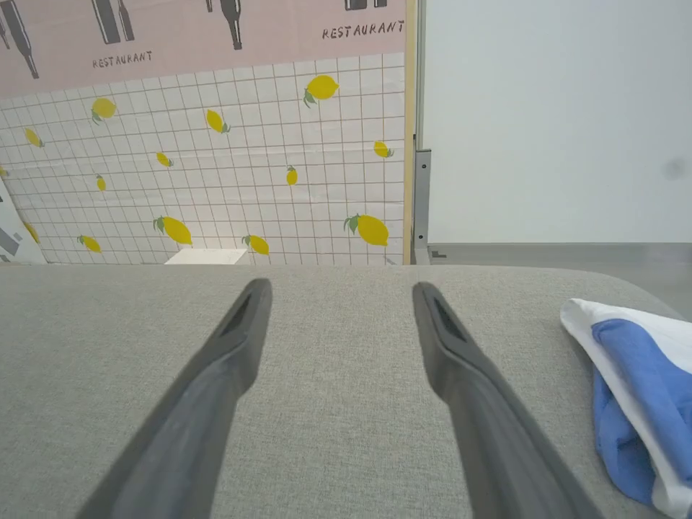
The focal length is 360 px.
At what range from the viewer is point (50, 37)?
81.7 cm

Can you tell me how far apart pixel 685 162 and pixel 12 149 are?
1.856 m

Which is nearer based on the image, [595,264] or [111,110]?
[111,110]

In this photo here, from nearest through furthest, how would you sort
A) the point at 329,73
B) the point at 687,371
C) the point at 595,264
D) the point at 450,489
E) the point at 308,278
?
the point at 450,489 → the point at 687,371 → the point at 308,278 → the point at 329,73 → the point at 595,264

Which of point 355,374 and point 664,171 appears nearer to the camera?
point 355,374

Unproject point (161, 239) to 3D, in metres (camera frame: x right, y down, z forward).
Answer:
(-0.571, -0.061, 1.072)

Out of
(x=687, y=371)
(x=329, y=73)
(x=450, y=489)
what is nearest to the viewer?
(x=450, y=489)

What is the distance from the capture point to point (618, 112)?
0.862 m

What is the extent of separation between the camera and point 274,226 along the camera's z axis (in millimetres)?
985

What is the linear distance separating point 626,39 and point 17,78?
1512mm

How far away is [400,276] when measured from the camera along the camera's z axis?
0.432 m

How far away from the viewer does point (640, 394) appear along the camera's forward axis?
214 mm

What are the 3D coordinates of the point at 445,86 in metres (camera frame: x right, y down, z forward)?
(0.246, -0.427, 0.884)

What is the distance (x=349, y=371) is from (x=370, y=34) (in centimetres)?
72.4

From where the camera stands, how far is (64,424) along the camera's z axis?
25.5 centimetres

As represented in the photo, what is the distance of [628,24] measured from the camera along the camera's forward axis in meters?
0.776

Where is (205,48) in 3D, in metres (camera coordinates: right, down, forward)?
(-0.322, -0.485, 0.793)

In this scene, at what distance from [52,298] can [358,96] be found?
686 millimetres

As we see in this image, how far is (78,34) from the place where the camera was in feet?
2.644

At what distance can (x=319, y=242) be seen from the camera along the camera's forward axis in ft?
3.231

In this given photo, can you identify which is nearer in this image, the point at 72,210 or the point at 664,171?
the point at 664,171

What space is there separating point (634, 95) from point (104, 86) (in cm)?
129.4

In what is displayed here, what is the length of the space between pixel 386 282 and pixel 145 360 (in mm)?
259
